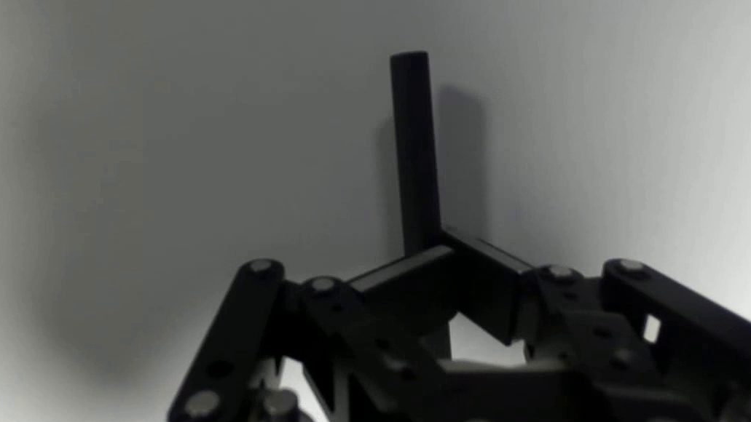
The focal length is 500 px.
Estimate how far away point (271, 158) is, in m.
0.159
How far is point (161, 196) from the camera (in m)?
0.158
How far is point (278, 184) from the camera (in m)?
0.160
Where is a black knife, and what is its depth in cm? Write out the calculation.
Pixel: (417, 142)
Opposite edges: (396, 154), (435, 152)
Size in the image = sqrt((435 - 396)**2 + (154 - 152)**2) = 39 px
Real size ~ 1.2 cm
Distance from the camera = focal length * real size / size in the image = 500 * 1.2 / 39 = 15.4 cm
